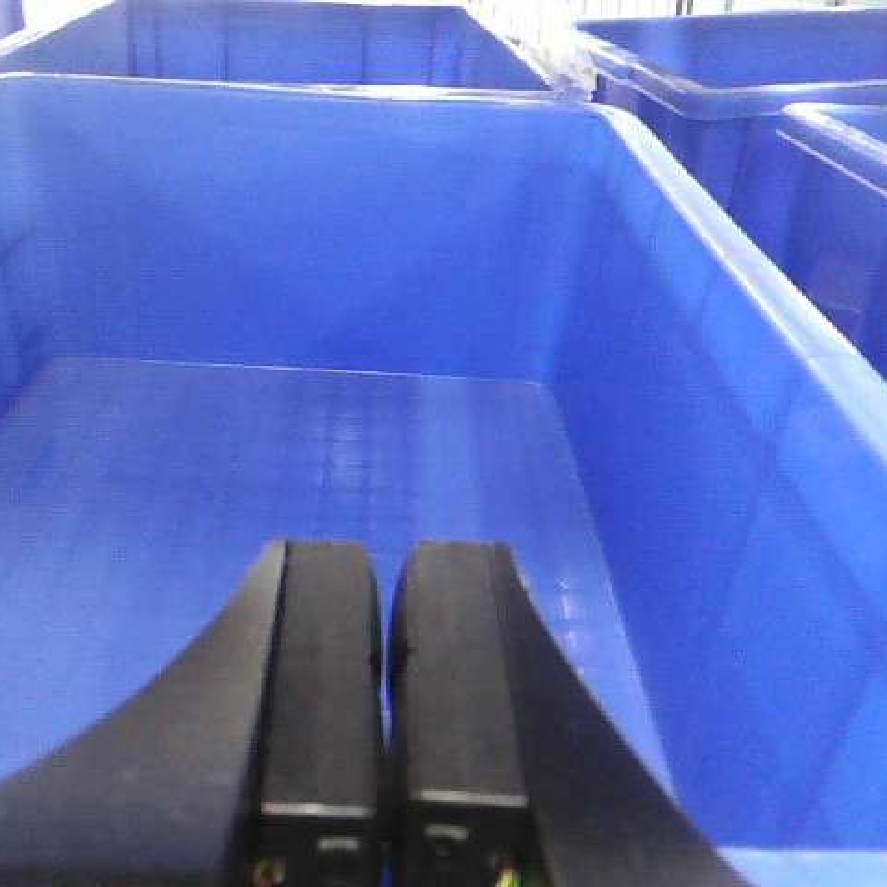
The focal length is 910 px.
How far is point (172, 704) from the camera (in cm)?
7.9
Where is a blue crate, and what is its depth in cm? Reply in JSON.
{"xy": [239, 41], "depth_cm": 91.1}
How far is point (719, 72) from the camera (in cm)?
86.1
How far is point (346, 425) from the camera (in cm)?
47.7
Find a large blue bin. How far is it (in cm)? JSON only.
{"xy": [810, 56], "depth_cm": 86.3}
